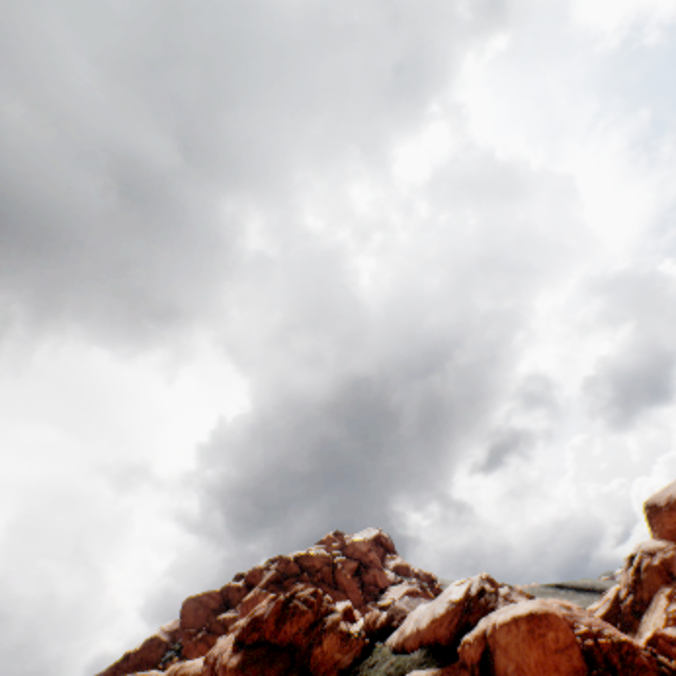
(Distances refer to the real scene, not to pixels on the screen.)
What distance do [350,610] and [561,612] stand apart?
106 feet

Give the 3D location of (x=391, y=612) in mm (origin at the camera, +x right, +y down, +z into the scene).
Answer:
(4199, 20901, 46609)

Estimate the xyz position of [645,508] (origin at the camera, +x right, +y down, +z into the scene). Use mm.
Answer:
(36871, 20528, 72220)

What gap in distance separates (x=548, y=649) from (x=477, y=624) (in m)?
6.45

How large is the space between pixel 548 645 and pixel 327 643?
20200mm

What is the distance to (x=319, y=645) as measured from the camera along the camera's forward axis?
149 feet

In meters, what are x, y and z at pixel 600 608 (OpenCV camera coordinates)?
(32.88, 33.82, 75.27)

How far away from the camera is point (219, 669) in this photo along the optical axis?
168 feet

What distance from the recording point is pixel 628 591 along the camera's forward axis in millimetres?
68102

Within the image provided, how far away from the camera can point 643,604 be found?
65.6m

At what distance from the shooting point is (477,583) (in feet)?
127

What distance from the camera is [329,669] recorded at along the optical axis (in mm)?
45020

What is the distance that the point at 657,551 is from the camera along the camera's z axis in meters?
66.3

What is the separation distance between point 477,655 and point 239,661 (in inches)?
897

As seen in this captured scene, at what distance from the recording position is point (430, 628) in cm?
3724

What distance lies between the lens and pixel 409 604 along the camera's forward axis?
46652 millimetres
